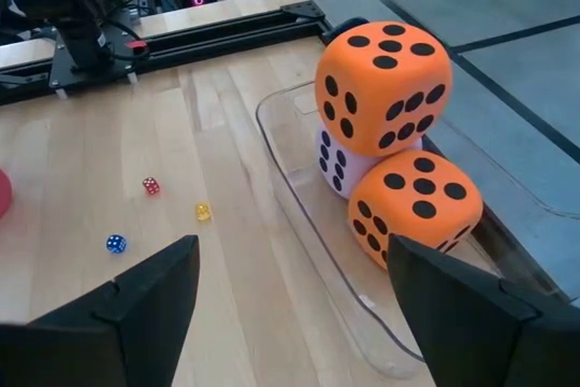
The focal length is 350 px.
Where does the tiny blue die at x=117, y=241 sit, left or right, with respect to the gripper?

Left

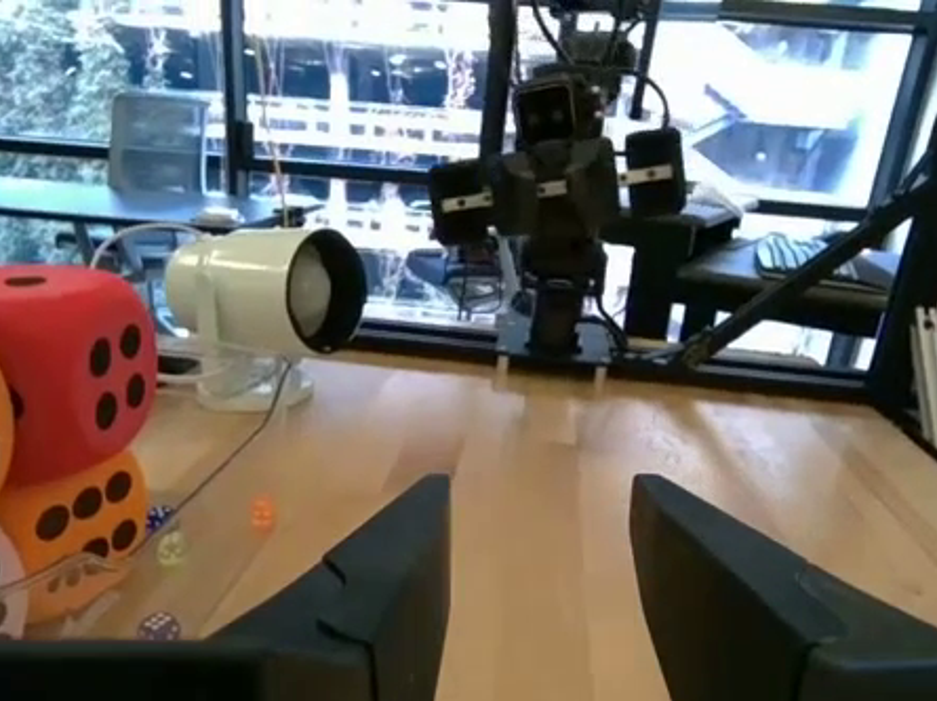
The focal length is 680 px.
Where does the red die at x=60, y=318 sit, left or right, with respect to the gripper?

Left

